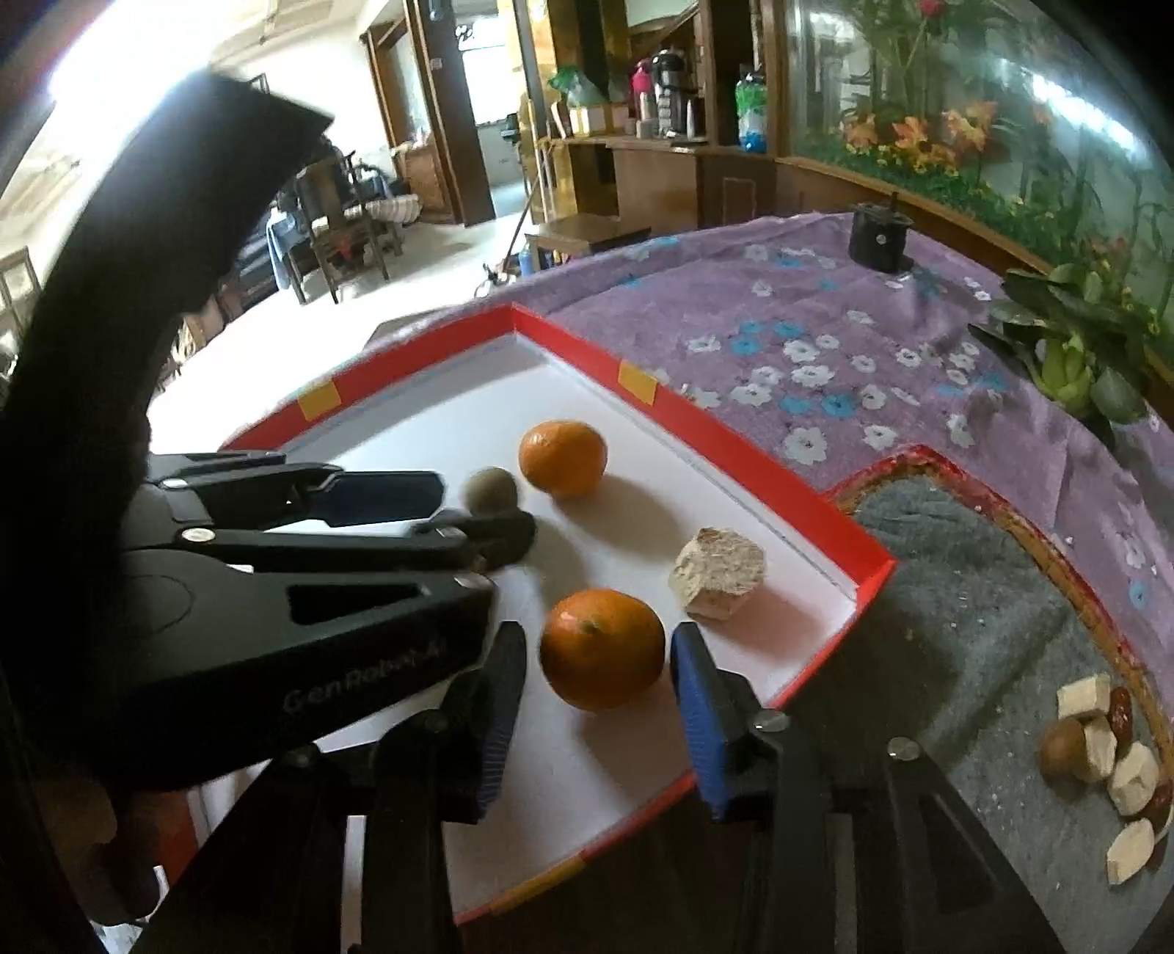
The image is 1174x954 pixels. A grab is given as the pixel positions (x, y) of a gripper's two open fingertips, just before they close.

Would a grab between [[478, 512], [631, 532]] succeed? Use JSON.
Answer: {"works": false, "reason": "slips"}

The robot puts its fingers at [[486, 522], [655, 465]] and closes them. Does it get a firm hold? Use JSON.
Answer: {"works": false, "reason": "blocked"}

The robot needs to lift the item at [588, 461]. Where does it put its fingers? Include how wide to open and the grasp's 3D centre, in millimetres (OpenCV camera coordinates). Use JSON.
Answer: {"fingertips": [[506, 469], [628, 494]], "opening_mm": 53, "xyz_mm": [-11, -16, 180]}

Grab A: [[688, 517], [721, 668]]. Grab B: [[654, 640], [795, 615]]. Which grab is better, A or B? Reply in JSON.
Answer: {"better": "A", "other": "slips"}

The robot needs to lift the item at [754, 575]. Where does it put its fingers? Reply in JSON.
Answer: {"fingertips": [[642, 564], [787, 602]]}

